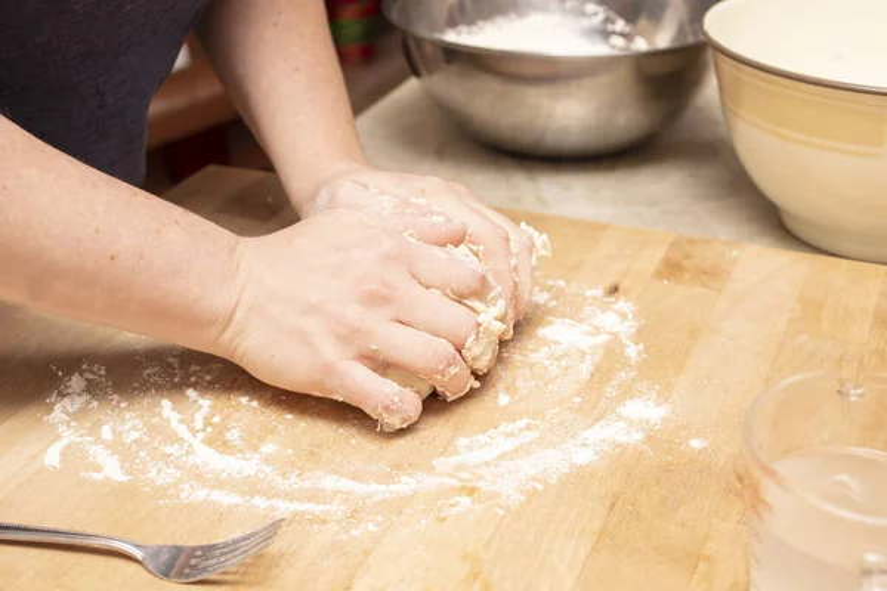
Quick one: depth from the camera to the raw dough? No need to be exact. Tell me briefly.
103 centimetres or so.
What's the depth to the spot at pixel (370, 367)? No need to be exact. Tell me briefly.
Depth: 102 centimetres.
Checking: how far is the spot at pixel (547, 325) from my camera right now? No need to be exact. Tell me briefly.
About 112 centimetres.
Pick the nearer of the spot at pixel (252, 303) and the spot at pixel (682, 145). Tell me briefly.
Pretty sure it's the spot at pixel (252, 303).
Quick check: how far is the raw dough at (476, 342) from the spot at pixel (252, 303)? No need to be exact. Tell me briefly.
Just about 14 centimetres.
